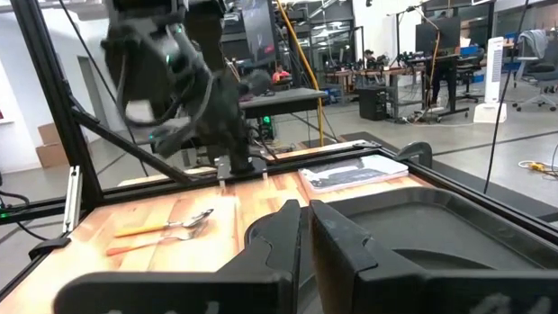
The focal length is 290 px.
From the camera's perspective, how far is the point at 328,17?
4.914 meters

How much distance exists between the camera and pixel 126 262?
1.513 feet

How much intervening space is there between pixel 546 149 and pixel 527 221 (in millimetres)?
2988

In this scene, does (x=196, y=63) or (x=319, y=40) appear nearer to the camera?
(x=196, y=63)

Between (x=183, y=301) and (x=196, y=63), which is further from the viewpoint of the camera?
(x=196, y=63)

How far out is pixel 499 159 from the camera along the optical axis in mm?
2483

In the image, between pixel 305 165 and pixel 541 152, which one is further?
pixel 541 152

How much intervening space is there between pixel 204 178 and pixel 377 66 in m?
4.268

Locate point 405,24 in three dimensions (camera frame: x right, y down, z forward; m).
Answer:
(1.981, -2.072, 4.530)

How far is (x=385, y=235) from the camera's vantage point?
44.7cm

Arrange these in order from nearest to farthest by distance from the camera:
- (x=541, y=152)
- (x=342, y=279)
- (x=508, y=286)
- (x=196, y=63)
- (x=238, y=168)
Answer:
(x=508, y=286)
(x=342, y=279)
(x=196, y=63)
(x=238, y=168)
(x=541, y=152)

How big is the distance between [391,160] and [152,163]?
1.908 ft

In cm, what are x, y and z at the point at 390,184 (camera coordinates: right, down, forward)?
(23.2, 5.8, 60.5)

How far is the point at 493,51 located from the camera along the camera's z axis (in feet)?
11.320

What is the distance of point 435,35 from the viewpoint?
3.691 meters

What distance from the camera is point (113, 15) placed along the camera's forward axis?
329 millimetres

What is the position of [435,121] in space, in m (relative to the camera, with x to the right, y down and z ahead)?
(2.097, -0.483, 3.877)

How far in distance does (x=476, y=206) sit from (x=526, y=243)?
3.43 inches

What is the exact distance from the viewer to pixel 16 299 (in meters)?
0.408

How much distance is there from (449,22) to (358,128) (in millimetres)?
1726

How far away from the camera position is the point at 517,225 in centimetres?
38.5

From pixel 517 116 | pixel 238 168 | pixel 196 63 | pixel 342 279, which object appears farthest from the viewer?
pixel 517 116

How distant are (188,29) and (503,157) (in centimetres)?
290.6
